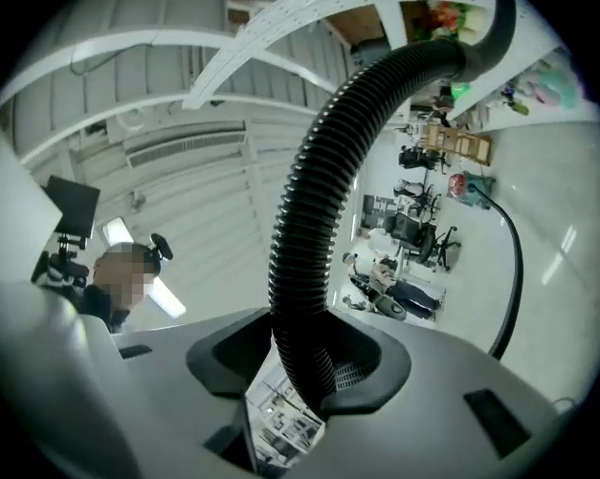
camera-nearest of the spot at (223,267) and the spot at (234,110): The spot at (234,110)
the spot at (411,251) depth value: 7.1ft
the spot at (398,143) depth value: 14.6ft
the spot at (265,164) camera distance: 7.1ft
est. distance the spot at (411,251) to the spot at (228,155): 10.6ft
